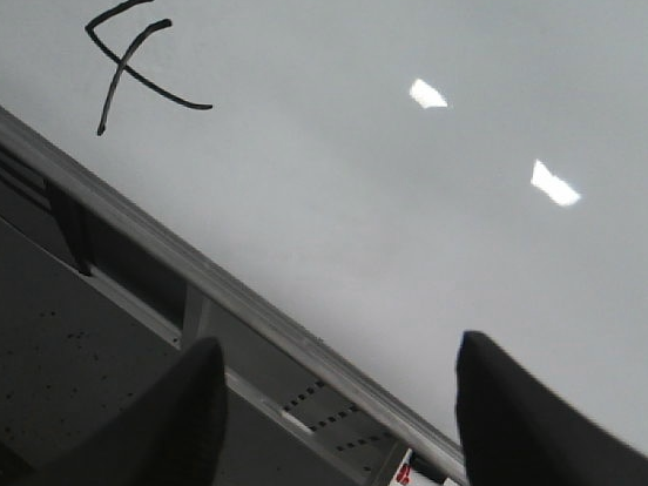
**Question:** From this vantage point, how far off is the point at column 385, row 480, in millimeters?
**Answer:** 470 millimeters

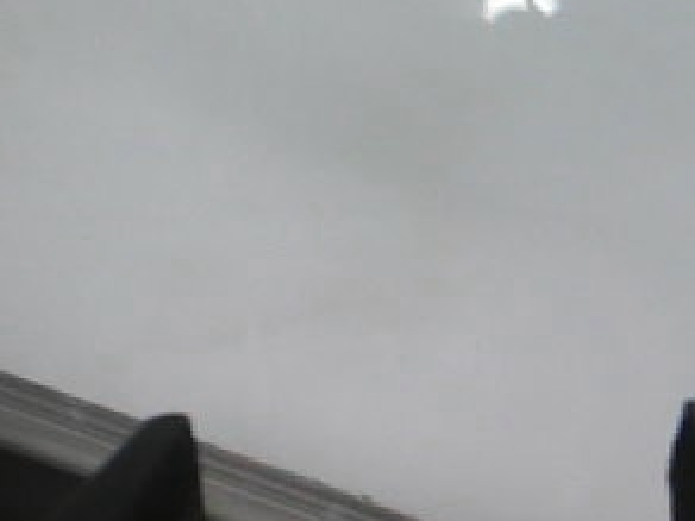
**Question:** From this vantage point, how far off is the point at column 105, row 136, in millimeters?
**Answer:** 301 millimeters

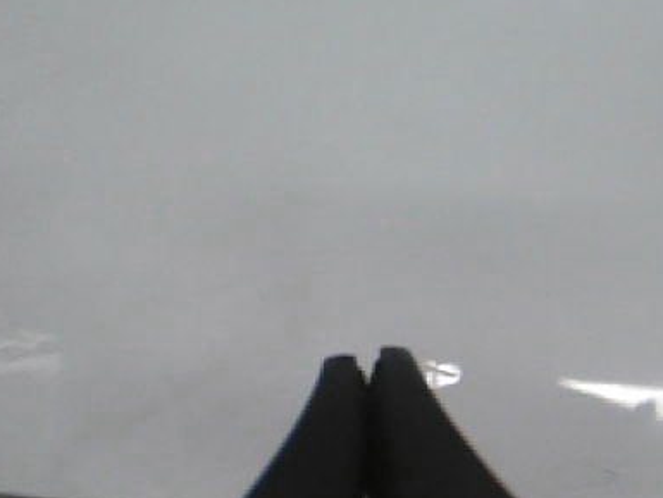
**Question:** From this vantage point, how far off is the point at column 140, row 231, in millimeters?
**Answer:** 299 millimeters

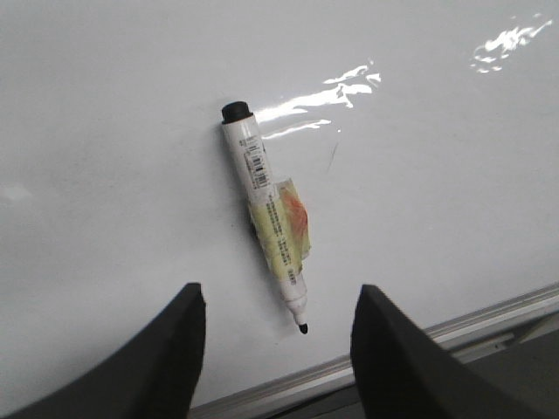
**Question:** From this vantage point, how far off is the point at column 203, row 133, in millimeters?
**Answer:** 217 millimeters

